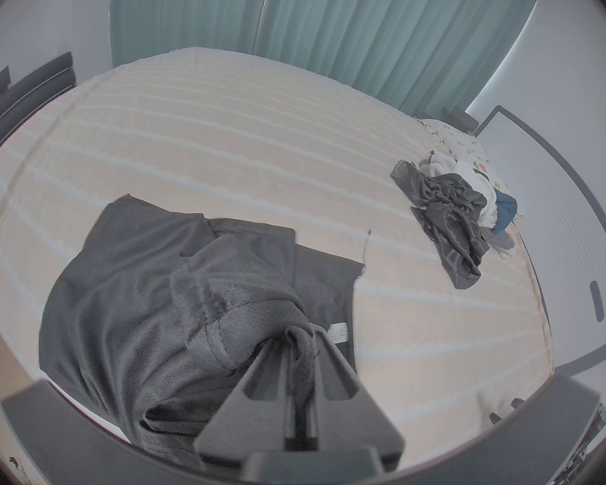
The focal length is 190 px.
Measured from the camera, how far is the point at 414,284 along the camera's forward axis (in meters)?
0.257

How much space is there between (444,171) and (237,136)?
488 mm

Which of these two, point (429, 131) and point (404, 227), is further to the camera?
point (429, 131)

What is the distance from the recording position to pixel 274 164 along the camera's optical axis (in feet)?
0.952

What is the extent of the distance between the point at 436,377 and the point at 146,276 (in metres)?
0.359

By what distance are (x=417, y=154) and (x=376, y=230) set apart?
488 millimetres

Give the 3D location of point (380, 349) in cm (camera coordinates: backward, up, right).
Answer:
(-19.3, -12.5, 9.0)

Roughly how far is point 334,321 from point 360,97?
1.055 m

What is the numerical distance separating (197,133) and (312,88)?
578 millimetres

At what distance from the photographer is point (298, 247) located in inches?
8.66

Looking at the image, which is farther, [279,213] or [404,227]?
[404,227]

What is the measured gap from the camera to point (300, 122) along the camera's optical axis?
15.71 inches

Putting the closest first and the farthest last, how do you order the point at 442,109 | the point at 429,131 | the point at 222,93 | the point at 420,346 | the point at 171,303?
the point at 171,303, the point at 420,346, the point at 222,93, the point at 429,131, the point at 442,109

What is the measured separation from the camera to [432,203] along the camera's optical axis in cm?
34.3

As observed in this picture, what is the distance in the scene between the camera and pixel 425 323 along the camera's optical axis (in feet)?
0.749

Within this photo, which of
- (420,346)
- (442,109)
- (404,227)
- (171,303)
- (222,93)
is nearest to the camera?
(171,303)

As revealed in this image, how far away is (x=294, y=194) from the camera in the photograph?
10.61 inches

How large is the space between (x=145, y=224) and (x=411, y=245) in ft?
1.241

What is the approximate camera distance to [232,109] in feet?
1.149

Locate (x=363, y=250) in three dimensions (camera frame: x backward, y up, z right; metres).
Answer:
(-0.258, -0.011, 0.085)

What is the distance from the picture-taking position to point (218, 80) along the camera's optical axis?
1.403 ft

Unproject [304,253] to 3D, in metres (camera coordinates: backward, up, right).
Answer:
(-0.218, -0.014, 0.001)
